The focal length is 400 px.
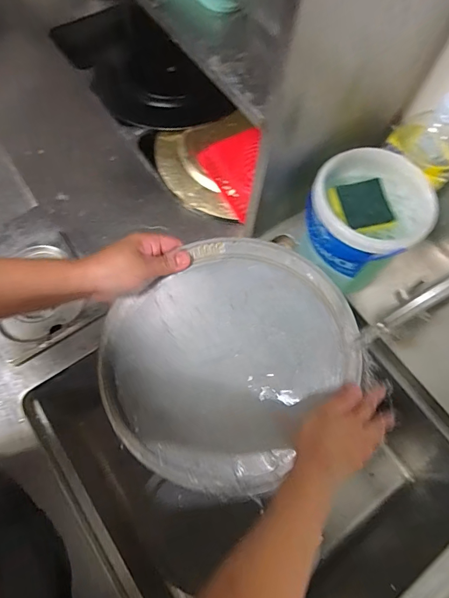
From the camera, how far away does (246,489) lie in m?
0.50

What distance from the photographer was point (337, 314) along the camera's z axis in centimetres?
46.7

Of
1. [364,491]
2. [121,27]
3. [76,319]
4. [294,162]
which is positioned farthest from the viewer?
[121,27]

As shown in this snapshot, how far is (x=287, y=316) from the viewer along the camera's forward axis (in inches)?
18.18

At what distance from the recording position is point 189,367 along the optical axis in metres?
0.47

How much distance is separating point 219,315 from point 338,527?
22.85 inches

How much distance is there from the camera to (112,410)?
1.544 feet

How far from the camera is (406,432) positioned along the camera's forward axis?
2.918 ft

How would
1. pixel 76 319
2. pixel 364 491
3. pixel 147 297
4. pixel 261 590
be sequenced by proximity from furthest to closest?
pixel 364 491 > pixel 76 319 > pixel 147 297 > pixel 261 590

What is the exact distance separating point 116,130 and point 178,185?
0.19 meters

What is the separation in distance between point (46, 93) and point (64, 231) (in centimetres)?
43.0

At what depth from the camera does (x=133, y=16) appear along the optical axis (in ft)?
3.12

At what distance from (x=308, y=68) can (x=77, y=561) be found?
65.8 centimetres

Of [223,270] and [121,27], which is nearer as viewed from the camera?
[223,270]

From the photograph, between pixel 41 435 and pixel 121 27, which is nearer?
pixel 41 435

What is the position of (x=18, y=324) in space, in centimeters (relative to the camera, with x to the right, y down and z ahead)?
(-31.4, 3.9, 60.4)

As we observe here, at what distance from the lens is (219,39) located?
19.69 inches

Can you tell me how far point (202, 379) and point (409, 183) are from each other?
0.41 metres

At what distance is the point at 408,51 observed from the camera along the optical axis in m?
0.49

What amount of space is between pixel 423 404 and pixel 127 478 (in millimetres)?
565

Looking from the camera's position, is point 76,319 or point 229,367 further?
point 76,319

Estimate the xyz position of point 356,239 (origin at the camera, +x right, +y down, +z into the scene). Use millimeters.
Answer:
(169, -77, 510)

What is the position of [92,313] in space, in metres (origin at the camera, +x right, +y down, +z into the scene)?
(-0.203, 0.023, 0.610)
